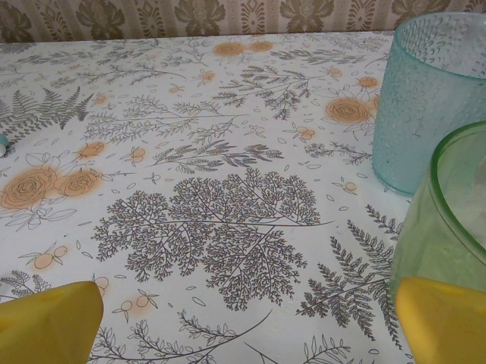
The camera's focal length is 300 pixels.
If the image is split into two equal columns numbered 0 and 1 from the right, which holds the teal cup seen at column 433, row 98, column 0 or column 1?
column 0

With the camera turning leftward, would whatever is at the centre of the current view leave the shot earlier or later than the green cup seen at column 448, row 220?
later

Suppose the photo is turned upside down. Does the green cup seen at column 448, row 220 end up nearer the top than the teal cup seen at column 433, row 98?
yes

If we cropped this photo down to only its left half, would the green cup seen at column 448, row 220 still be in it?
no

